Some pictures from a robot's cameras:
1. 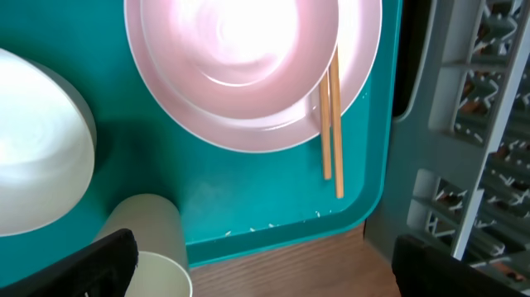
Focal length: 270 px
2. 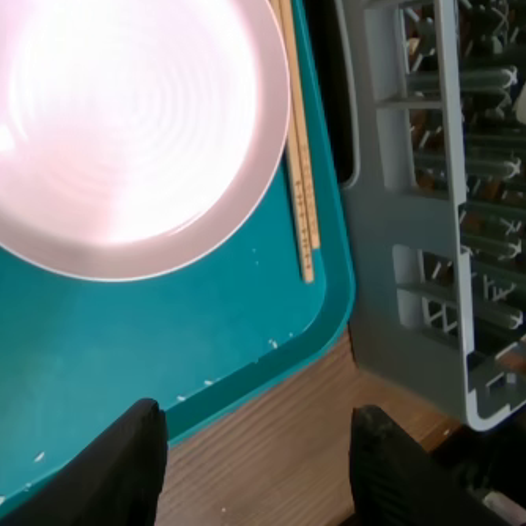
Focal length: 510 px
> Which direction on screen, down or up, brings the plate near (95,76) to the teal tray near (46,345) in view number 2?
down
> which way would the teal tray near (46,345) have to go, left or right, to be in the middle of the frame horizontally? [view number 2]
right
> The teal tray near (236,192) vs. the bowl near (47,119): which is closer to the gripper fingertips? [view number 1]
the teal tray
